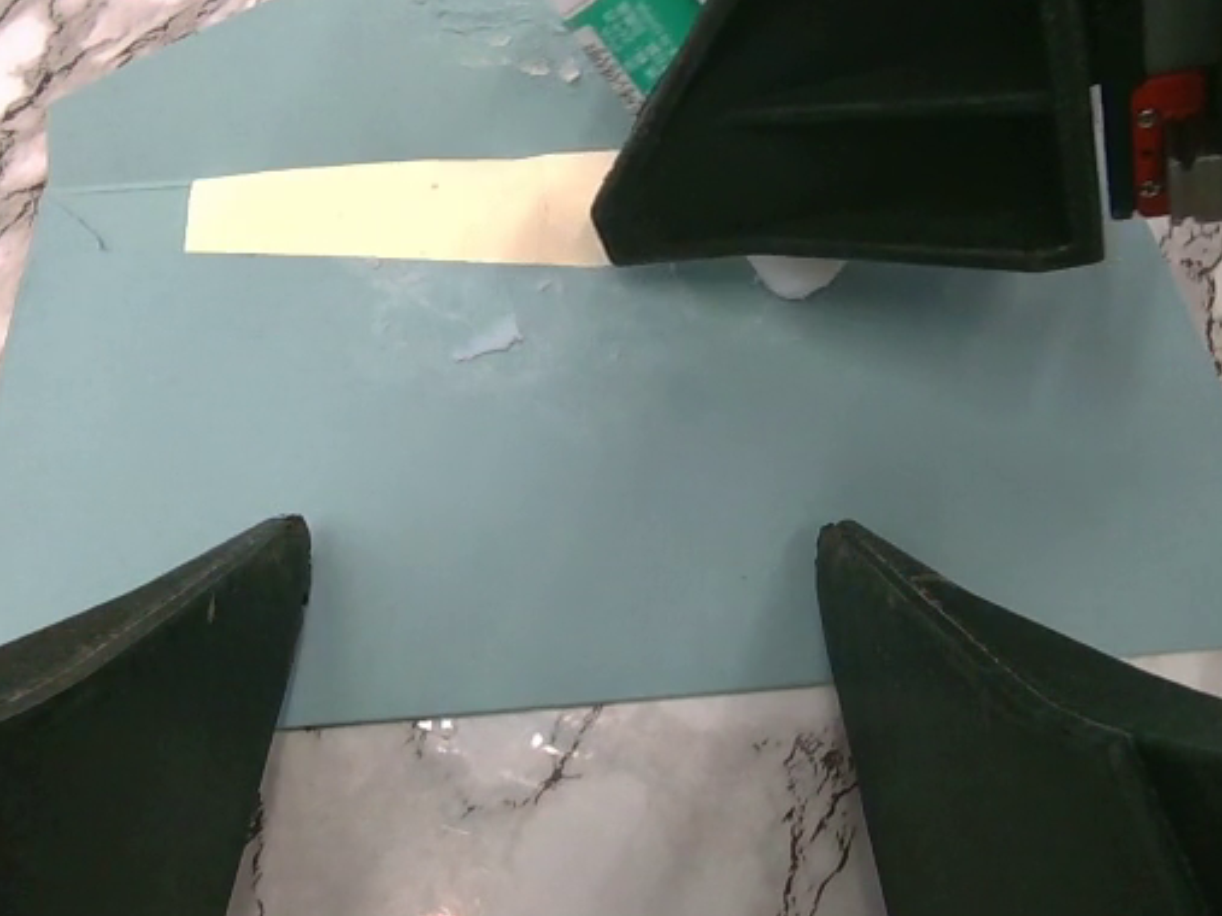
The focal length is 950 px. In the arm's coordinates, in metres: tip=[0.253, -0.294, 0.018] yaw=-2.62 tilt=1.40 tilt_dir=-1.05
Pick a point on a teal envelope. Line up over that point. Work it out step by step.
Teal envelope: pixel (570, 519)
Going straight down, the gripper lands at: (560, 556)
Error right in the picture ≈ 0.001 m
Error up in the picture ≈ 0.006 m
Picture right, in the arm's axes = (cos(yaw), sin(yaw)) = (cos(-2.62), sin(-2.62)) = (-0.867, -0.498)
Picture up, in the arm's axes = (-sin(yaw), cos(yaw)) = (0.498, -0.867)
Move = error right * picture right + error up * picture up = 0.001 * (-0.867, -0.498) + 0.006 * (0.498, -0.867) = (0.002, -0.006) m
Target = tip + move = (0.253, -0.294) + (0.002, -0.006) = (0.255, -0.300) m
Length of the move = sqrt(0.002^2 + (-0.006)^2) = 0.006 m
Lined up before the move (within 0.02 m)? 0.006 < 0.02, so yes
